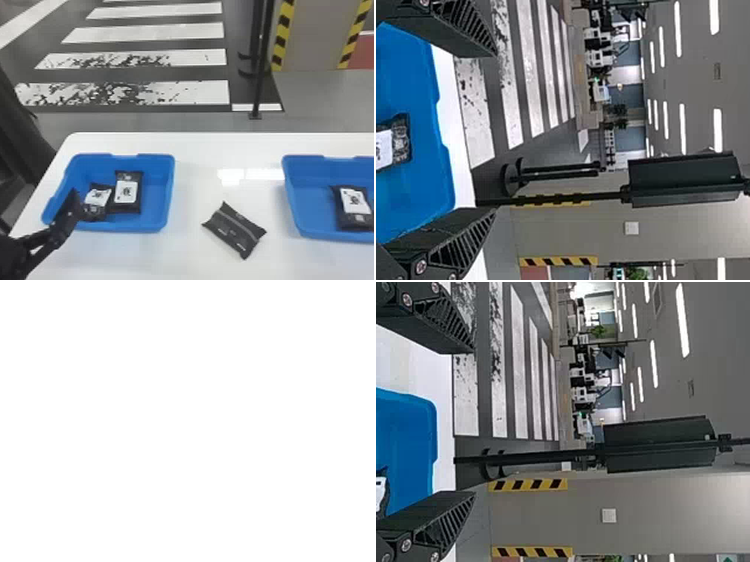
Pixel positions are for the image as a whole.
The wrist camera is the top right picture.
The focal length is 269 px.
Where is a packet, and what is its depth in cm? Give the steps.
Pixel: (390, 144)
Edges: (388, 122), (391, 167)
Size in the image = √((391 − 388)² + (167 − 122)²) = 45 px
True size ≈ 6.9 cm
Depth = focal length × true size ÷ size in the image = 269 × 6.9 ÷ 45 = 41.2 cm
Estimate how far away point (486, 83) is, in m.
2.342
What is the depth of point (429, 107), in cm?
45.5
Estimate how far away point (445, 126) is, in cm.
59.4
